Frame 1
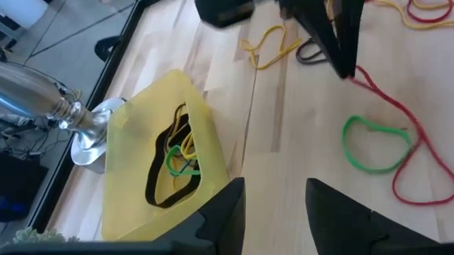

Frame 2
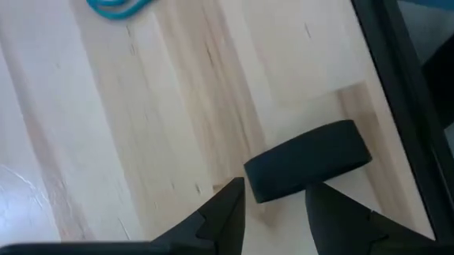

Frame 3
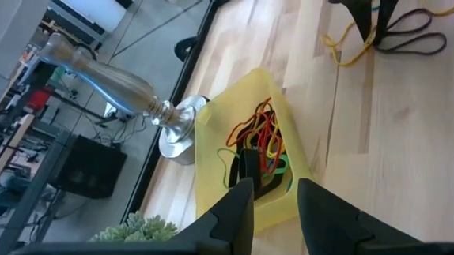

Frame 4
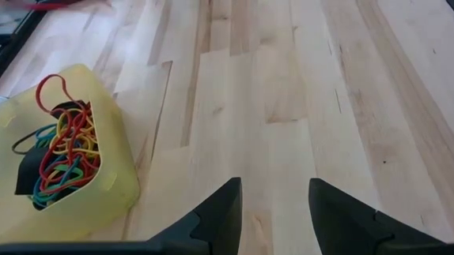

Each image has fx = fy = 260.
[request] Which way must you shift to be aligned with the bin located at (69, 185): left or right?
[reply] Left.
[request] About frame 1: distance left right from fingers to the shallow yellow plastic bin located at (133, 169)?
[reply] Left: 16.7 centimeters.
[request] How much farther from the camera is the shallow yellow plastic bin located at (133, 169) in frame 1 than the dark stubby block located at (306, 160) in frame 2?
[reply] 21.9 centimeters.
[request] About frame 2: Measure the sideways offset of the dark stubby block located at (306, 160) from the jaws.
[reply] Right: 1.4 centimeters.
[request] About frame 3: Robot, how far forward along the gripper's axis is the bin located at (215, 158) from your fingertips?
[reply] Roughly 23.5 centimeters.
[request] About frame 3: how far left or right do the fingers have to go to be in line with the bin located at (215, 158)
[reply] Left: 6.4 centimeters.
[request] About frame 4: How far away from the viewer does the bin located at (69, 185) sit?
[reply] Roughly 25.1 centimeters.
